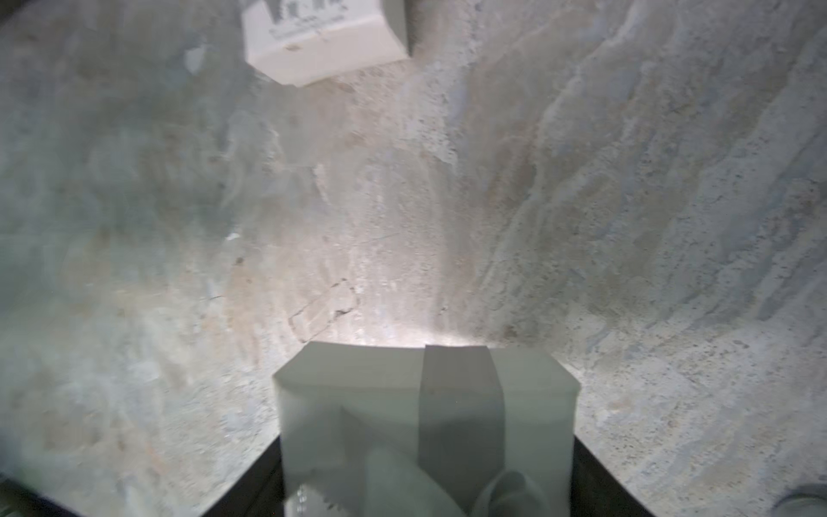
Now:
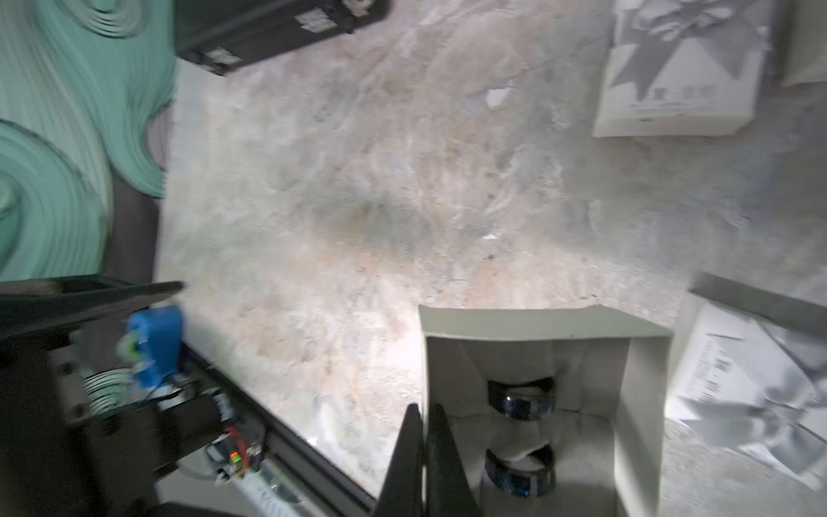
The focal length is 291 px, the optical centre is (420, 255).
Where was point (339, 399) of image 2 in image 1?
[141, 476]
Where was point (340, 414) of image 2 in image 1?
[147, 494]
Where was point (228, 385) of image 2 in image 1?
[24, 496]
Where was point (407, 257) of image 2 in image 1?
[160, 284]
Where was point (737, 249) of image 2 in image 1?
[454, 189]
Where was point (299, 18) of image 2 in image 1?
out of view
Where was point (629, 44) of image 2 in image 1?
out of view
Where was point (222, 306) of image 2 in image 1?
out of view
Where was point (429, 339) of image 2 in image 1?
moved
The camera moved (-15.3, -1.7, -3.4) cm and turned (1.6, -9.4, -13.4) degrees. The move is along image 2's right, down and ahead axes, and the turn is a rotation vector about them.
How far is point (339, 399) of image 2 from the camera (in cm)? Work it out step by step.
Match in image 1: (141, 476)
Lens distortion: small, but non-square pixels can throw off triangulation
Depth by eye ~ 33.5 cm
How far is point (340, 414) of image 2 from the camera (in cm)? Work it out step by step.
Match in image 1: (147, 494)
Lens distortion: small, but non-square pixels can throw off triangulation
Depth by eye ~ 33.4 cm
